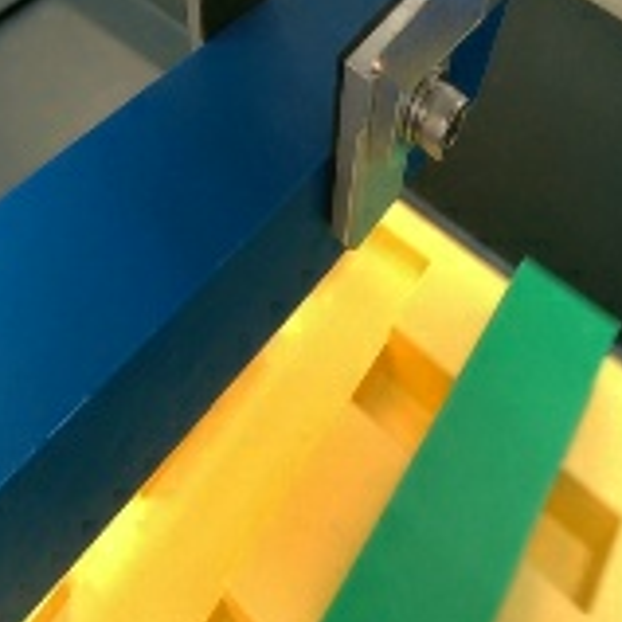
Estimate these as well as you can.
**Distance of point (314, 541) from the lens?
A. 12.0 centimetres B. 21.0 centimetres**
B

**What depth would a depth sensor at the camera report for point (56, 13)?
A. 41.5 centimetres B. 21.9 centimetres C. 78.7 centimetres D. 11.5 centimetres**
A

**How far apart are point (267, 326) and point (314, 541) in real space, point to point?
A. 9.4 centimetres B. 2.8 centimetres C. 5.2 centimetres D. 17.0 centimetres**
A

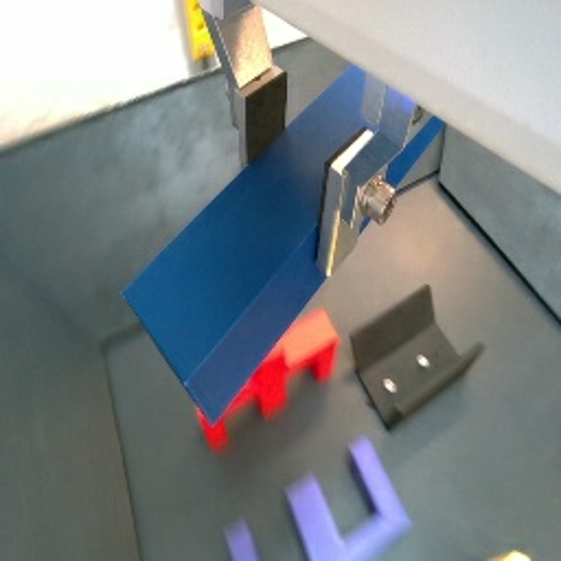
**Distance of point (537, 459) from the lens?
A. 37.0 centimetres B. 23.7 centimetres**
A

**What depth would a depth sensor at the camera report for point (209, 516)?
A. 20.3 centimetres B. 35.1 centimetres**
B

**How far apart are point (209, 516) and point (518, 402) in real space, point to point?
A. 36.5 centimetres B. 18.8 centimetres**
A

